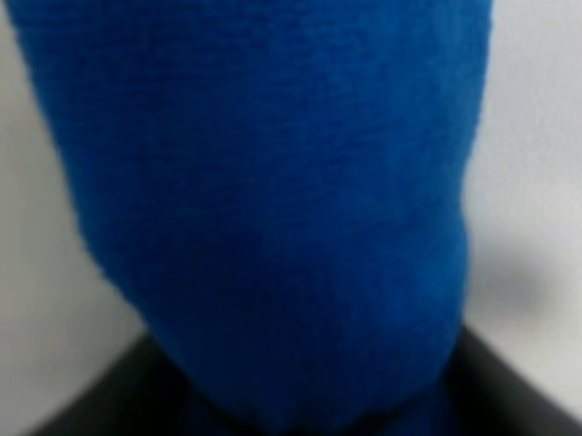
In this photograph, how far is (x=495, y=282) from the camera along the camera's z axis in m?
0.125

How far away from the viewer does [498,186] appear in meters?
0.121

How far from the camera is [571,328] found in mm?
125

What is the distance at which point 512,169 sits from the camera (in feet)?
0.392

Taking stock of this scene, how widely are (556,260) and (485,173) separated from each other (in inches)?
1.00

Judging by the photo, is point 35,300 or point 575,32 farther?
point 35,300

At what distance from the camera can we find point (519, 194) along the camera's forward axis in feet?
0.395

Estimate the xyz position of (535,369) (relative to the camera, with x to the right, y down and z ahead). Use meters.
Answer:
(0.057, 0.034, 0.128)

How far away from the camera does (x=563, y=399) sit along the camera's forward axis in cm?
12.9

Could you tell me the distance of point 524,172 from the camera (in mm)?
119

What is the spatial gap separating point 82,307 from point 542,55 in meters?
0.119

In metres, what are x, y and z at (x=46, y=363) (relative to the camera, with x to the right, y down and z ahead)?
(-0.061, 0.036, 0.139)

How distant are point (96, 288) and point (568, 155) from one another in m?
0.111

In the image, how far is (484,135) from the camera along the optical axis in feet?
0.389

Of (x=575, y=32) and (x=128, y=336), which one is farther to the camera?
(x=128, y=336)

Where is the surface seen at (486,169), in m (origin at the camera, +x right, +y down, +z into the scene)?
(0.043, -0.011, 0.120)

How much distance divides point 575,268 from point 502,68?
47mm

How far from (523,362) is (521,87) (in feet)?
0.204

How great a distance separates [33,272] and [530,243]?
116 millimetres

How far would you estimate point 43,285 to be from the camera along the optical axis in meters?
0.135
